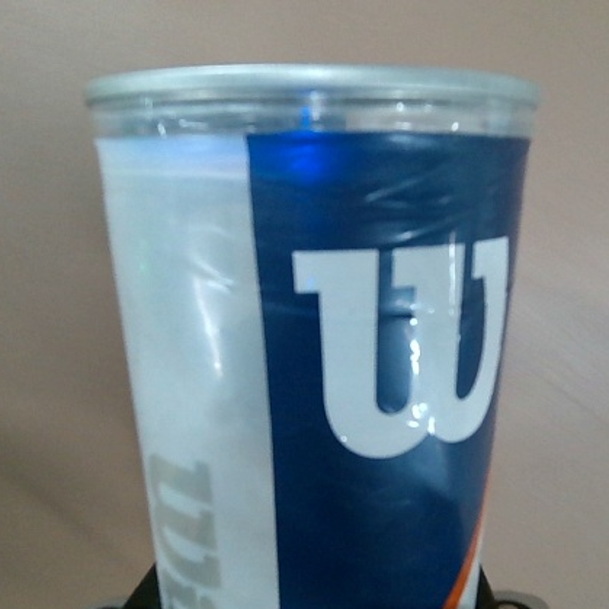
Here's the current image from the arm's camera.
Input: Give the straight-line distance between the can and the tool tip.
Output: Around 0.113 m to the can.
